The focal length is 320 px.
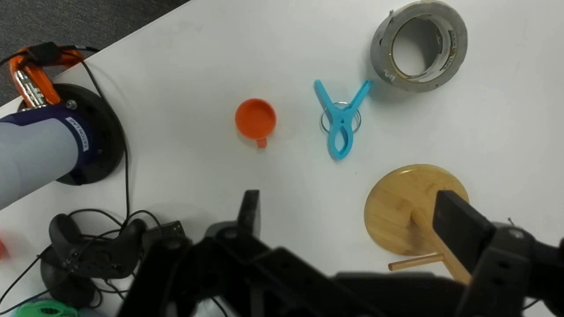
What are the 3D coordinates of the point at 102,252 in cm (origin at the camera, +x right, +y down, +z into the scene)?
(-29.0, 15.1, 52.1)

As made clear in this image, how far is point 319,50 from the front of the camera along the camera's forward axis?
1.480 ft

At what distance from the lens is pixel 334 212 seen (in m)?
0.54

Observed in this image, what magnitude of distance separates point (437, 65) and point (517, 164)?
0.22 m

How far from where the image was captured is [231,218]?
1.789ft

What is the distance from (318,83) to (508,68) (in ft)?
0.88

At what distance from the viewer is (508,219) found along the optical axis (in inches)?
20.75

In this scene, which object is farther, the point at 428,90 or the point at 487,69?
the point at 487,69

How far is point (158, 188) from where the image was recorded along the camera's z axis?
1.739 feet

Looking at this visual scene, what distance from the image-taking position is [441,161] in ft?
1.65

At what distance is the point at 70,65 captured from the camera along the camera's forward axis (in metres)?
0.48

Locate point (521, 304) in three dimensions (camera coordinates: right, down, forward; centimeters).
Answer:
(5.6, 3.4, 7.6)

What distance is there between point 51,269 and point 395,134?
2.045 feet

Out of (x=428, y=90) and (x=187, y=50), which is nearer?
(x=428, y=90)

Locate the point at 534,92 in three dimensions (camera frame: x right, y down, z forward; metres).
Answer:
(0.360, -0.096, 0.464)

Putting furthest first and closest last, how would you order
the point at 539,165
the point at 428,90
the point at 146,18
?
the point at 146,18, the point at 539,165, the point at 428,90

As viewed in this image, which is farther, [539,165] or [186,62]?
[539,165]

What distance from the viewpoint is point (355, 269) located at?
57.1 centimetres

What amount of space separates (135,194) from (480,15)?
57.6 cm

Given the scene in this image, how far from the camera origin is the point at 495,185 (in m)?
0.51

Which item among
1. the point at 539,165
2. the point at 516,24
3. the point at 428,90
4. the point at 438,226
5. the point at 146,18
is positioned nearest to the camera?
the point at 438,226

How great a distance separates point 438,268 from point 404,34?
396 mm

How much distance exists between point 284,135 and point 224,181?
12.5 centimetres
